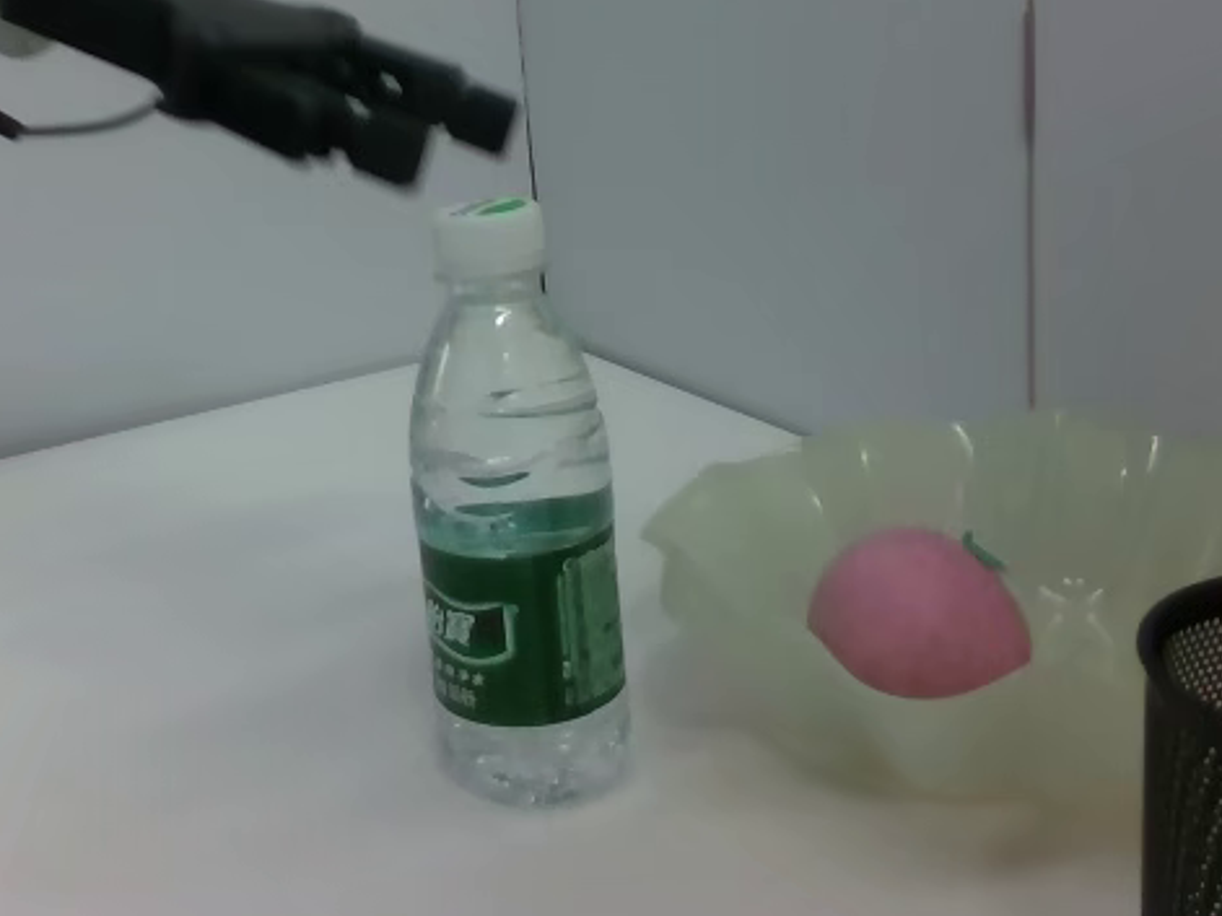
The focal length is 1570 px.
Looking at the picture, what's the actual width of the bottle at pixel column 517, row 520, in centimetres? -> My estimate is 5.8 centimetres.
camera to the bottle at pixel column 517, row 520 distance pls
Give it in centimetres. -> About 44.7 centimetres from the camera.
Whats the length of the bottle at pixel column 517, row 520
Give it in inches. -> It comes to about 7.1 inches.
